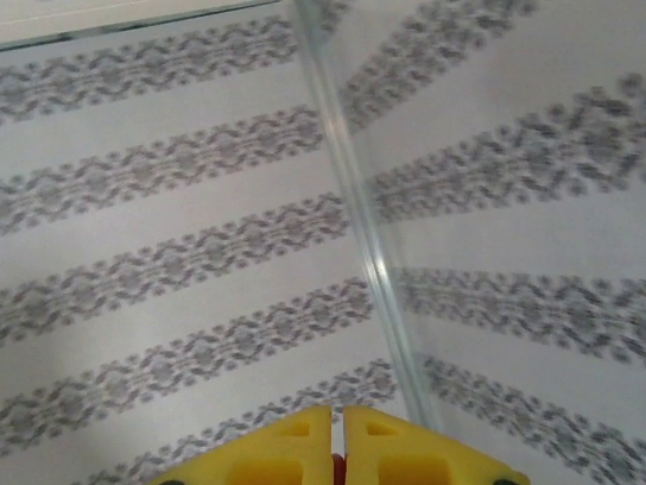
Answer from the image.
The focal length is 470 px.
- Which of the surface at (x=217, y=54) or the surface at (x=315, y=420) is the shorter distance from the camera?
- the surface at (x=315, y=420)
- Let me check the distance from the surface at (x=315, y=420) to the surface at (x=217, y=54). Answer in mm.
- 680 millimetres
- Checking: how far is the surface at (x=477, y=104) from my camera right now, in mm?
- 413 millimetres
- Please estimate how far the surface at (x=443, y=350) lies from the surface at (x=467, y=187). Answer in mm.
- 254 millimetres
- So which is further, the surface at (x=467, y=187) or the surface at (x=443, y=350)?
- the surface at (x=443, y=350)
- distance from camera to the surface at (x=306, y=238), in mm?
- 700 millimetres
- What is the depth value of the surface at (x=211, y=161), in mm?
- 669 millimetres
